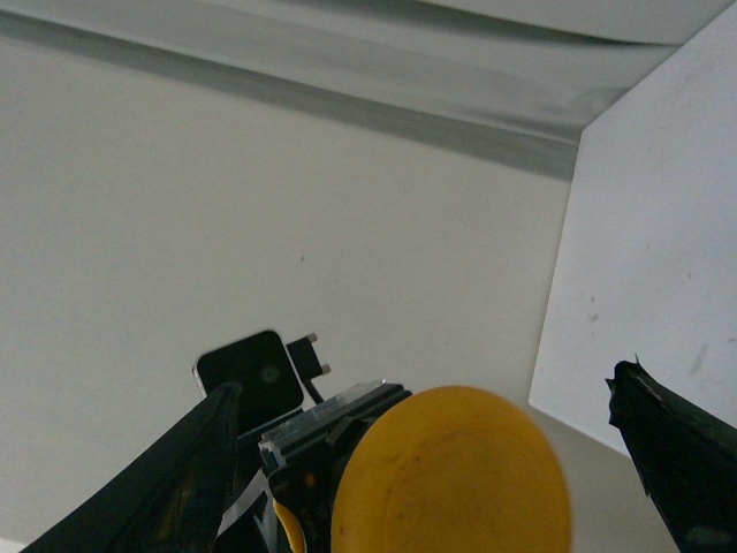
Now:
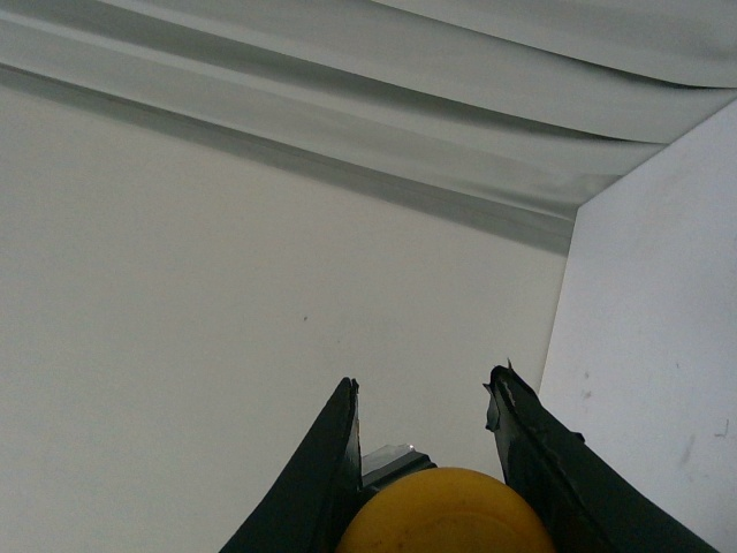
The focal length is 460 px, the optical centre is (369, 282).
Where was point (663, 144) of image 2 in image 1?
[676, 45]
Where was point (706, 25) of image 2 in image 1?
out of view
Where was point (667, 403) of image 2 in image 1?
[678, 316]
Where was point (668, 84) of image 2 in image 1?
out of view
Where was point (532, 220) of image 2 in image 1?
[534, 145]
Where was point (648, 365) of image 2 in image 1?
[658, 280]
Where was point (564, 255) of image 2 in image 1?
[568, 180]
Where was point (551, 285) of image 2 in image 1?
[555, 212]
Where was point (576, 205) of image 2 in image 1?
[581, 126]
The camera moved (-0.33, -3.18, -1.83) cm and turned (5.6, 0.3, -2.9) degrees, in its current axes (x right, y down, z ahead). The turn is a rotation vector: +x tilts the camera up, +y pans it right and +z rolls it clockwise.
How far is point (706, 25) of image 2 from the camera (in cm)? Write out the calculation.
Match in image 1: out of view, so can't triangulate
Depth: about 40.2 cm
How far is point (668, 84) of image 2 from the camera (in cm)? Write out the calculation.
Match in image 1: out of view, so can't triangulate
Depth: about 47.5 cm
